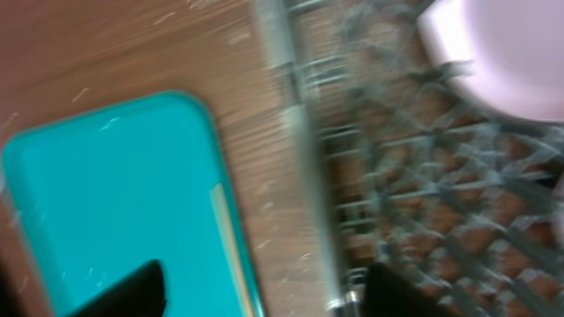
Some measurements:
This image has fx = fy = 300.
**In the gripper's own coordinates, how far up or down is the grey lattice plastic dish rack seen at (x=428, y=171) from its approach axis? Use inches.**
2.0 in down

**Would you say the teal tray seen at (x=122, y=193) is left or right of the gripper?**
Left

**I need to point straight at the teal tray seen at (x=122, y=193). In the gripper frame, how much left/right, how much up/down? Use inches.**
7.1 in left, 4.7 in down

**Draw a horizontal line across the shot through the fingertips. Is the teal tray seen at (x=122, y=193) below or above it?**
Above

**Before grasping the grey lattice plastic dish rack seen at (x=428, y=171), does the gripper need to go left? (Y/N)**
N

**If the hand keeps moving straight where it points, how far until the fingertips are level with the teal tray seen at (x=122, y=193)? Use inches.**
Around 10.2 in

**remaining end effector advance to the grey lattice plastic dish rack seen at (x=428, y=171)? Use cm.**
Around 18.4 cm

